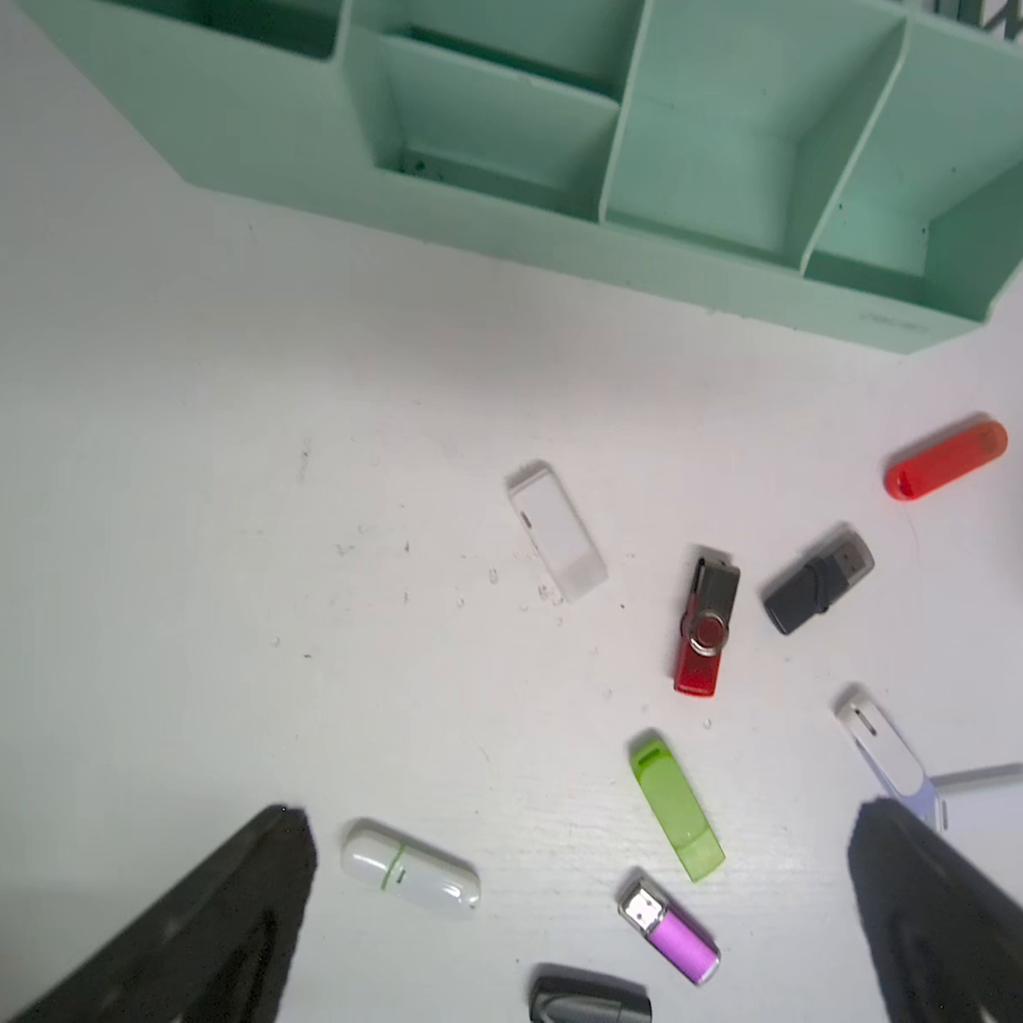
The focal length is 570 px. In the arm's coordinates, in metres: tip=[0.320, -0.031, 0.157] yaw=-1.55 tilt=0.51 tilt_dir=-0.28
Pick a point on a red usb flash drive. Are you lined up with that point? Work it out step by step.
Red usb flash drive: at (706, 623)
Going straight down, the gripper lands at: (531, 640)
Gap right in the image: about 0.074 m
Gap up in the image: about 0.006 m
Image right, in the arm's axes = (cos(yaw), sin(yaw)) = (cos(-1.55), sin(-1.55)) = (0.021, -1.000)
Image up, in the arm's axes = (-sin(yaw), cos(yaw)) = (1.000, 0.021)
Move = gap right * image right + gap up * image up = 0.074 * (0.021, -1.000) + 0.006 * (1.000, 0.021) = (0.008, -0.074) m
New position = tip + move = (0.320, -0.031) + (0.008, -0.074) = (0.328, -0.105) m
Distance to move = sqrt(0.008^2 + (-0.074)^2) = 0.074 m
Lined up (within 0.02 m)? 0.074 >= 0.02, so no
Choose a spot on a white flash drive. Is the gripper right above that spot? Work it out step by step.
White flash drive: at (382, 861)
Going straight down, the gripper lands at: (531, 640)
Gap right in the image: about -0.061 m
Gap up in the image: about -0.080 m
Image right, in the arm's axes = (cos(yaw), sin(yaw)) = (cos(-1.55), sin(-1.55)) = (0.021, -1.000)
Image up, in the arm's axes = (-sin(yaw), cos(yaw)) = (1.000, 0.021)
Move = gap right * image right + gap up * image up = -0.061 * (0.021, -1.000) + (-0.080) * (1.000, 0.021) = (-0.081, 0.059) m
New position = tip + move = (0.320, -0.031) + (-0.081, 0.059) = (0.239, 0.028) m
Distance to move = sqrt((-0.081)^2 + 0.059^2) = 0.100 m
Lined up (within 0.02 m)? 0.100 >= 0.02, so no
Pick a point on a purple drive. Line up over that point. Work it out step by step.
Purple drive: at (643, 904)
Going straight down, the gripper lands at: (531, 640)
Gap right in the image: about 0.047 m
Gap up in the image: about -0.106 m
Image right, in the arm's axes = (cos(yaw), sin(yaw)) = (cos(-1.55), sin(-1.55)) = (0.021, -1.000)
Image up, in the arm's axes = (-sin(yaw), cos(yaw)) = (1.000, 0.021)
Move = gap right * image right + gap up * image up = 0.047 * (0.021, -1.000) + (-0.106) * (1.000, 0.021) = (-0.105, -0.049) m
New position = tip + move = (0.320, -0.031) + (-0.105, -0.049) = (0.215, -0.080) m
Distance to move = sqrt((-0.105)^2 + (-0.049)^2) = 0.116 m
Lined up already (within 0.02 m)? 0.116 >= 0.02, so no
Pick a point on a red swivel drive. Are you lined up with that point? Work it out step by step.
Red swivel drive: at (973, 445)
Going straight down, the gripper lands at: (531, 640)
Gap right in the image: about 0.206 m
Gap up in the image: about 0.079 m
Image right, in the arm's axes = (cos(yaw), sin(yaw)) = (cos(-1.55), sin(-1.55)) = (0.021, -1.000)
Image up, in the arm's axes = (-sin(yaw), cos(yaw)) = (1.000, 0.021)
Move = gap right * image right + gap up * image up = 0.206 * (0.021, -1.000) + 0.079 * (1.000, 0.021) = (0.083, -0.204) m
New position = tip + move = (0.320, -0.031) + (0.083, -0.204) = (0.403, -0.235) m
Distance to move = sqrt(0.083^2 + (-0.204)^2) = 0.220 m
Lined up (within 0.02 m)? 0.220 >= 0.02, so no
